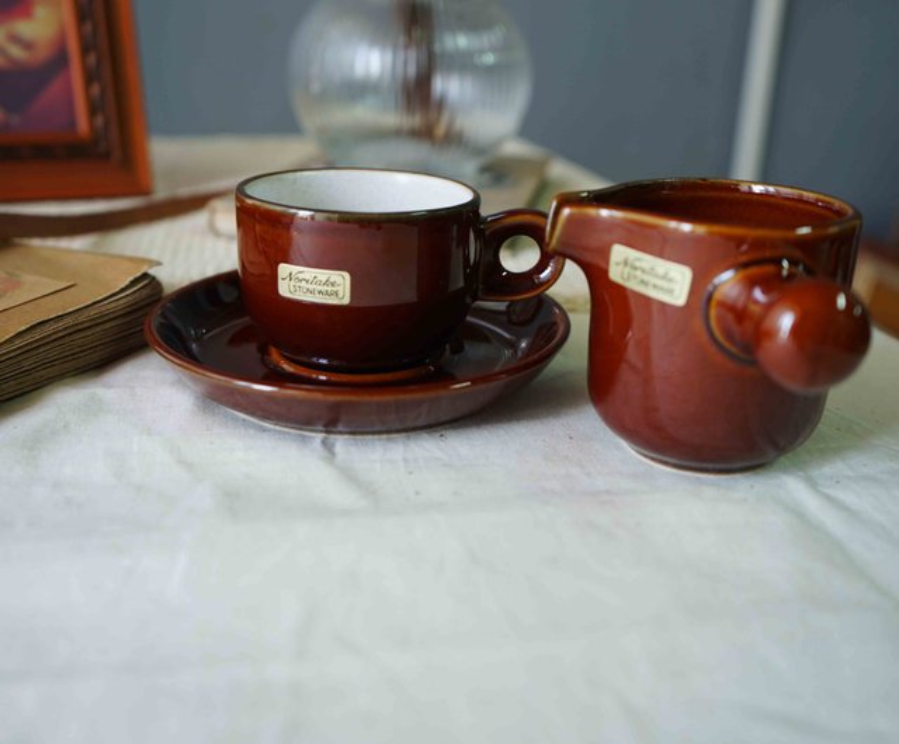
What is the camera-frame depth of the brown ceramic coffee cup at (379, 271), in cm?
38.7
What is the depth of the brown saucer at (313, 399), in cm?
40.7
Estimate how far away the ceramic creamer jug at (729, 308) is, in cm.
33.2
